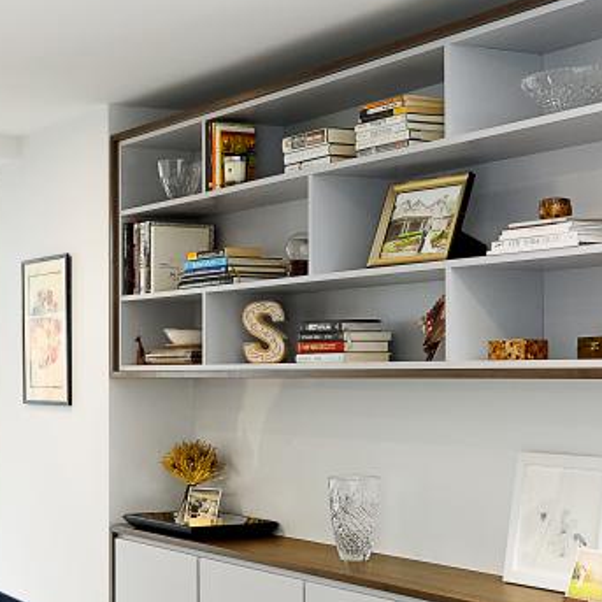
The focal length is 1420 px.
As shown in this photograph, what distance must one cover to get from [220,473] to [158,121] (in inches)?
50.3

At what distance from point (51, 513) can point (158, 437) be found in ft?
2.15

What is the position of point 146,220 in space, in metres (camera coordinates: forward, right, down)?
(5.10, -0.55, -0.28)

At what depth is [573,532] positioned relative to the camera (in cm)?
352

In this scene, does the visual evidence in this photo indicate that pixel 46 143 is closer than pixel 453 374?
No

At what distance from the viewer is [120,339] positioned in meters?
5.16

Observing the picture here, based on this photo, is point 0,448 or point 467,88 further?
point 0,448

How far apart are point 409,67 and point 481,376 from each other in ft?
2.90

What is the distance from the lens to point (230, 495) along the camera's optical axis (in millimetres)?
5128

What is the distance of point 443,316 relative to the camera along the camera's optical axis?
388 centimetres

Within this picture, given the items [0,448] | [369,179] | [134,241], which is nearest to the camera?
[369,179]

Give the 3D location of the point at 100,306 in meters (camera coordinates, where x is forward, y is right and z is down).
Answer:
(5.26, -0.74, 0.02)

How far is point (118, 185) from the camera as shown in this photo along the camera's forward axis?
16.9 feet

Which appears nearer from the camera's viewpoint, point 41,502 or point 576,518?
point 576,518

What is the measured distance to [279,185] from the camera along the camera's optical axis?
4.28 m

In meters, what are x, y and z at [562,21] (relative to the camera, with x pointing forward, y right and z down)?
(3.36, 0.61, -0.64)

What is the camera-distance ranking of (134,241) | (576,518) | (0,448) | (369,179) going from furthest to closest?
(0,448)
(134,241)
(369,179)
(576,518)

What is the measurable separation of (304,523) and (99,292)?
48.4 inches

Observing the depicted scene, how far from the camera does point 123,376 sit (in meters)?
5.12

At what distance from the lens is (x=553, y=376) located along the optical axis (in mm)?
3236

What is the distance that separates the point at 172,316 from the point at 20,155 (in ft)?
4.01

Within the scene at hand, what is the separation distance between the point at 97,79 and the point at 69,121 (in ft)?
2.57

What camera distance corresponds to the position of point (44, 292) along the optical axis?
225 inches
